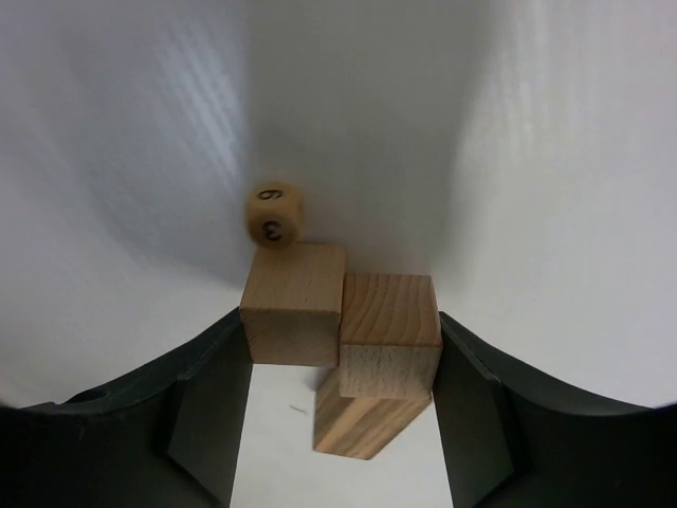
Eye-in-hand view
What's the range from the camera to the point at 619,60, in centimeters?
approx. 10.4 centimeters
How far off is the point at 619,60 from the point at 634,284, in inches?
approx. 3.6 inches
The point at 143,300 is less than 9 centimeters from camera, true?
no
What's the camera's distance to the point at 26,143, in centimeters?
approx. 11.8 centimeters
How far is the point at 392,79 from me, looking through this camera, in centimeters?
approx. 10.7 centimeters
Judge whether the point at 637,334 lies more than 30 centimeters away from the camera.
no
